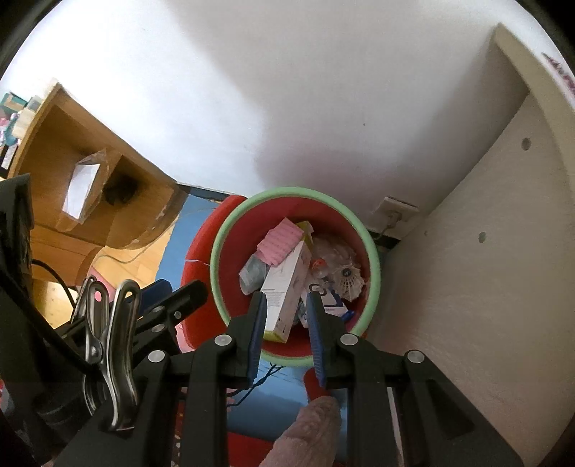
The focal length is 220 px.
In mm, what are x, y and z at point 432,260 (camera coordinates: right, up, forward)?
(224, -31, 291)

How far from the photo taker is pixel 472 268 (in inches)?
6.67

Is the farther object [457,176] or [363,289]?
[363,289]

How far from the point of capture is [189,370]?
6.2cm

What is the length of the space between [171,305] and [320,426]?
56.9 cm

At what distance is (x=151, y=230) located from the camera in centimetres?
86.3

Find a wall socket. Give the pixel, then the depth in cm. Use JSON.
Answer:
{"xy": [395, 212], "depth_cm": 45.4}

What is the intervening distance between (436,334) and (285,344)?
0.703 ft

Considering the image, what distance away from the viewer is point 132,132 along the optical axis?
46.3 centimetres

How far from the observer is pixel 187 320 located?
1.035 feet

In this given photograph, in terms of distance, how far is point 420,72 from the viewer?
0.461 ft

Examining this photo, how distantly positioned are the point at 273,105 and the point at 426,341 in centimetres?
38.4

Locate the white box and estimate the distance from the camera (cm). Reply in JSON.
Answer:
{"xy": [283, 287], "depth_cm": 31.8}

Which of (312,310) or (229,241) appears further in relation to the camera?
(229,241)

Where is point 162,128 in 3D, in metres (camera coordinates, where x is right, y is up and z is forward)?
(-0.297, 0.267, 0.415)

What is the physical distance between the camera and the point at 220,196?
0.825 m

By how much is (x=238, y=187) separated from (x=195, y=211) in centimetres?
36.3

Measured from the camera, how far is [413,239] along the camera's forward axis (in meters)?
0.422

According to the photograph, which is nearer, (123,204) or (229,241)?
(229,241)

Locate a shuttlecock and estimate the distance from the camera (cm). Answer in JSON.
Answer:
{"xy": [346, 277], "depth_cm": 38.2}
